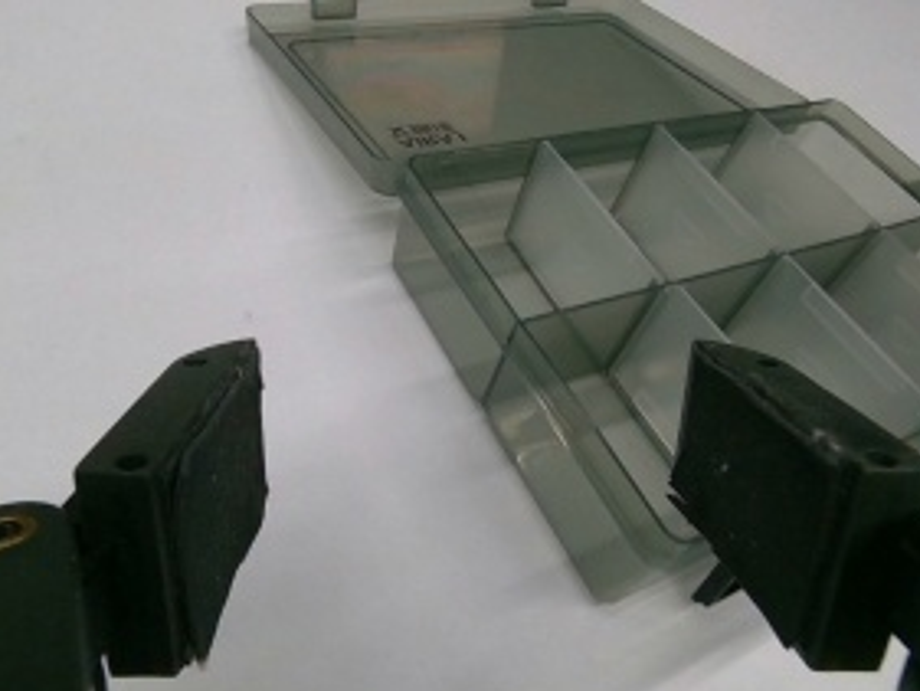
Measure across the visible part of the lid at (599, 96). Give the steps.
Actual size ~ 20.8 cm
Edges: (299, 96), (800, 96)
Size in pixels = 800 - 299 = 501 px
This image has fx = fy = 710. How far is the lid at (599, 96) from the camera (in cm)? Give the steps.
Depth = focal length * actual size / size in pixels = 710 * 20.8 / 501 = 29.5 cm
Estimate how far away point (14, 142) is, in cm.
23.3
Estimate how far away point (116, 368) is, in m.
0.19
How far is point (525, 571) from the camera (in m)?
0.18
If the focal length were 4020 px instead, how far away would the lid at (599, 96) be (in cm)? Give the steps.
Depth = focal length * actual size / size in pixels = 4020 * 20.8 / 501 = 166.9 cm
